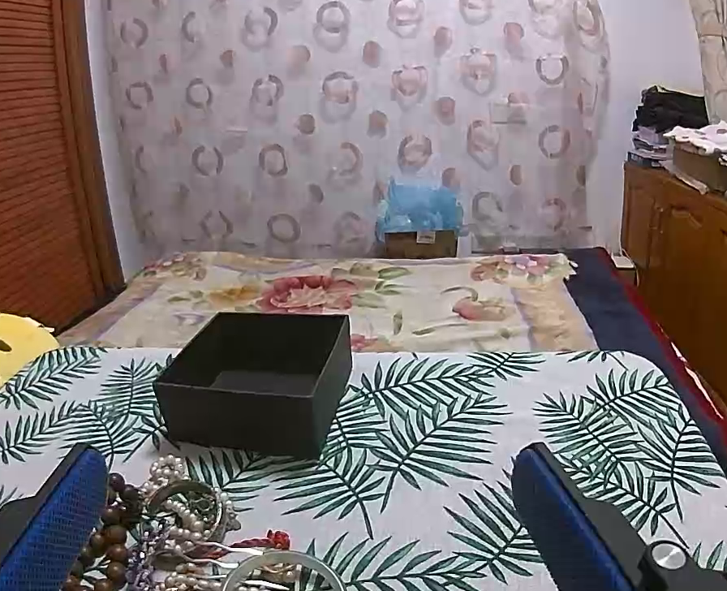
**Question:** Tell me how much more distant the point at (236, 175) is than the point at (719, 304).
(A) 175 cm
(B) 87 cm
**Answer:** B

**Question:** Please tell me the depth of the point at (228, 22) as seen from the camera.
(A) 294 cm
(B) 195 cm
**Answer:** B

**Question:** Q: distance between the point at (138, 108) and the point at (719, 304)?
(A) 255 cm
(B) 124 cm
**Answer:** A

**Question:** Depth of the point at (324, 476) from the viewer?
(A) 20 cm
(B) 33 cm
**Answer:** B

**Question:** Is the point at (566, 26) in excess of 100 cm from the lens?
(A) No
(B) Yes
**Answer:** B

